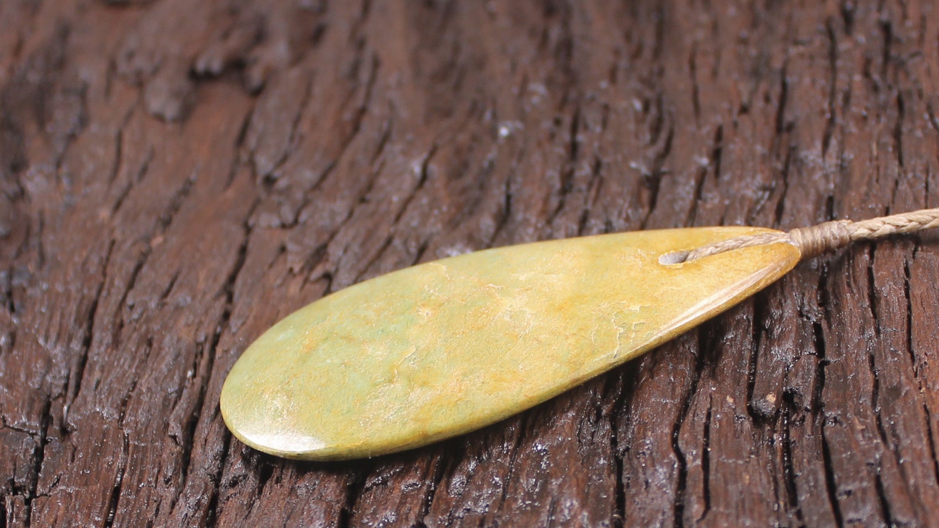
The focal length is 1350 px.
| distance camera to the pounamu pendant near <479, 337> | 14.1 cm |
